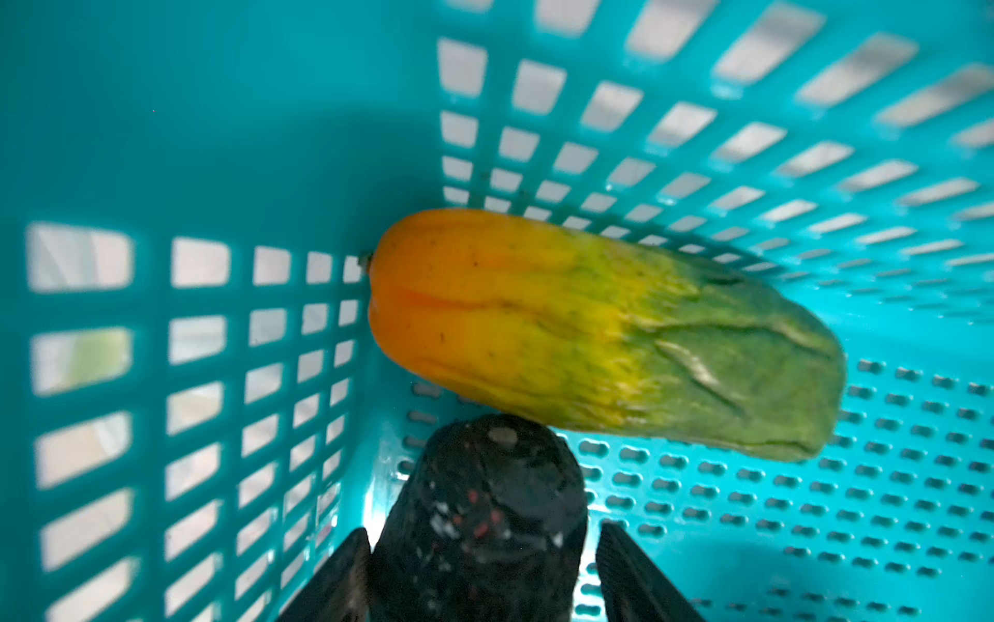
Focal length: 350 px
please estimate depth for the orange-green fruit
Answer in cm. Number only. 6.7
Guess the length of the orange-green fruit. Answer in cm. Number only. 11.1
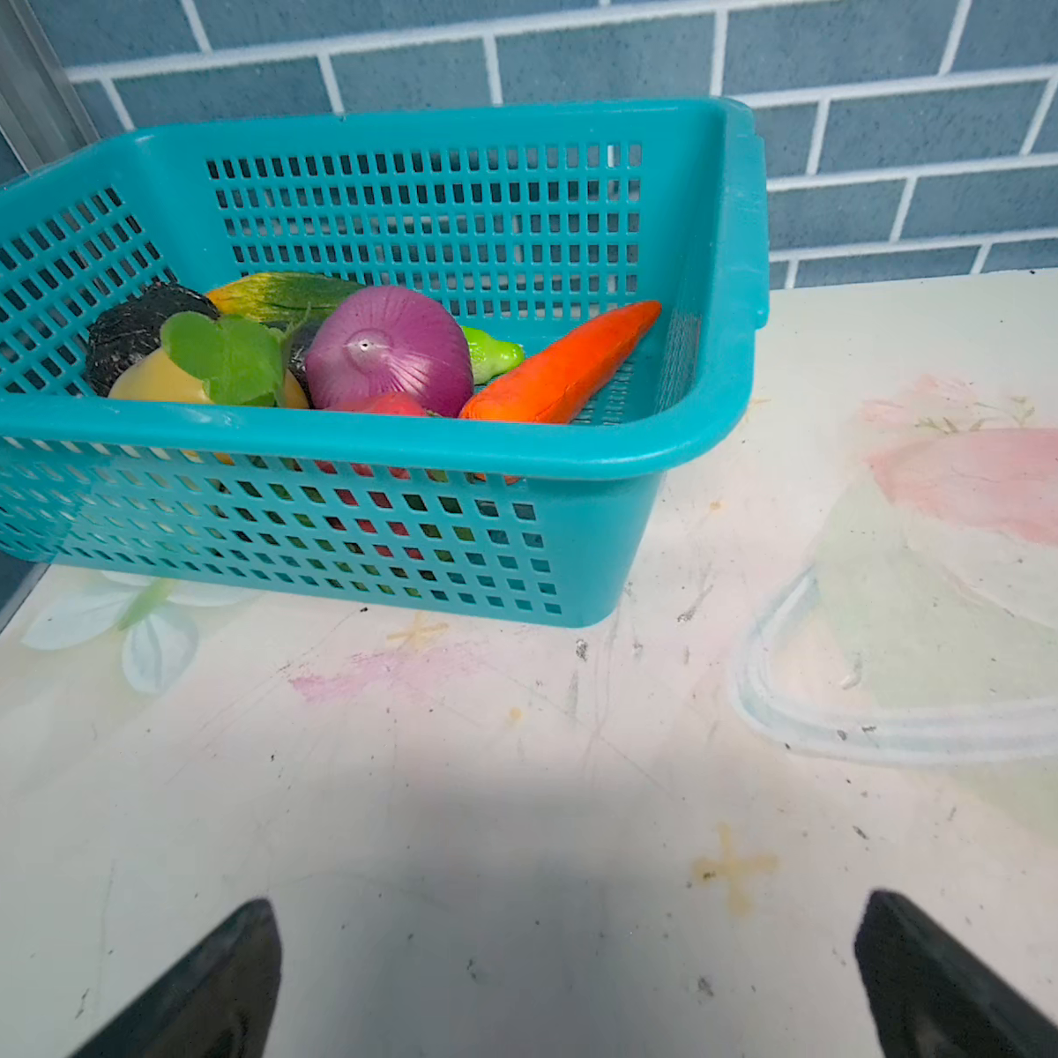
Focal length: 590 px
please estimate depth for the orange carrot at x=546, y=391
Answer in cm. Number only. 27.1
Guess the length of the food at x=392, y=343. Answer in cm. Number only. 6.9
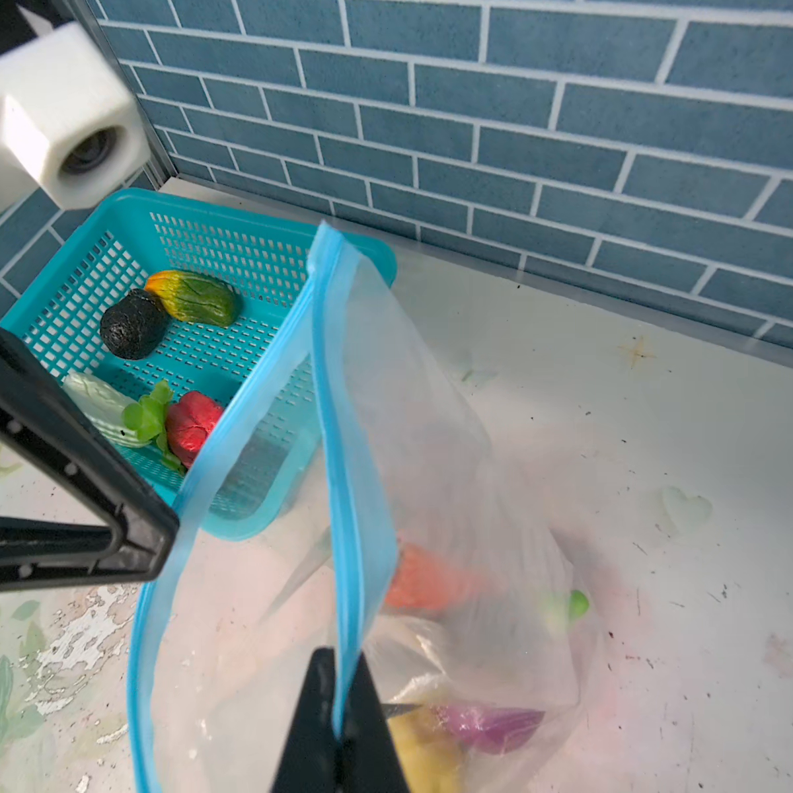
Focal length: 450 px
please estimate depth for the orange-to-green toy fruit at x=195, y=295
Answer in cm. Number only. 49.2
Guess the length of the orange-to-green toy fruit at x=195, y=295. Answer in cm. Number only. 11.1
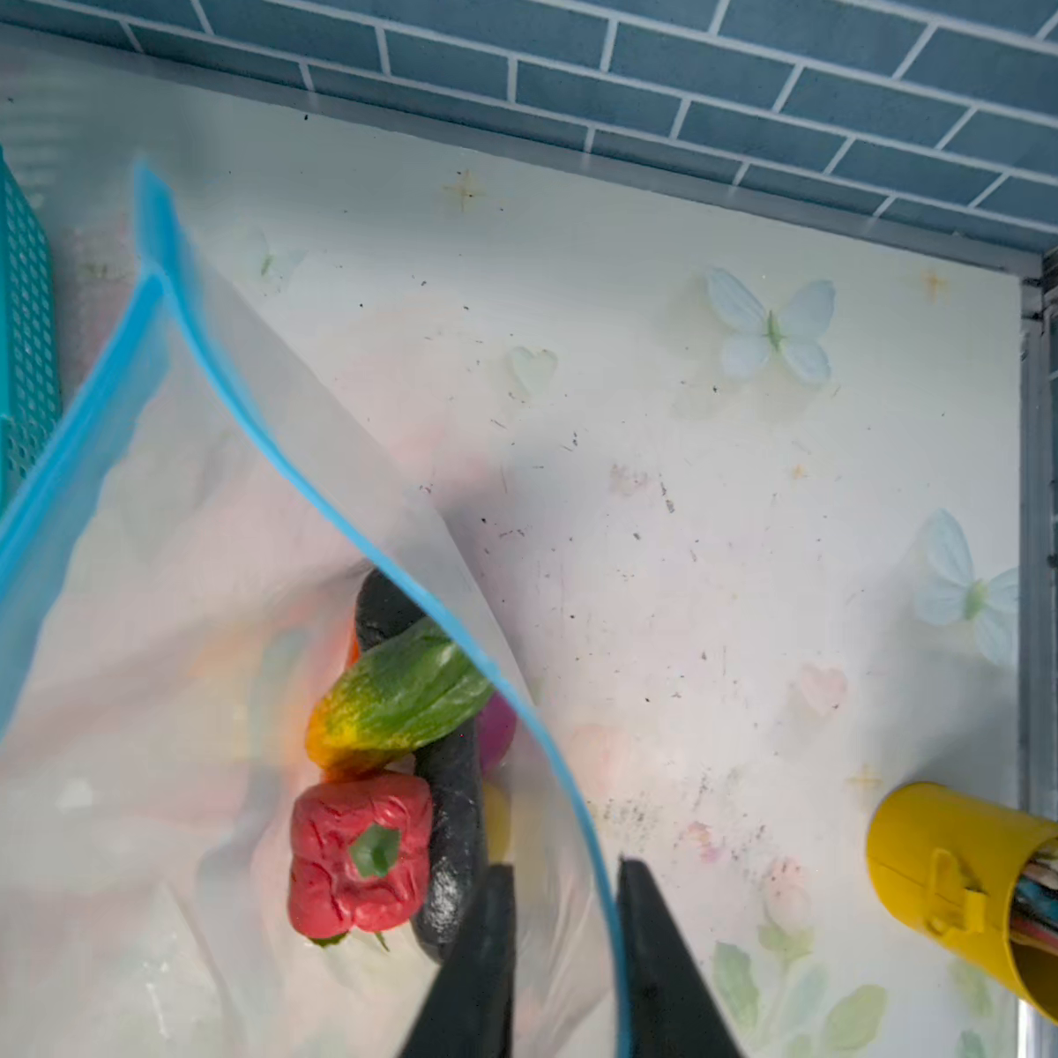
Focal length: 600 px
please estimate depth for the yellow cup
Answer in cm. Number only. 34.7
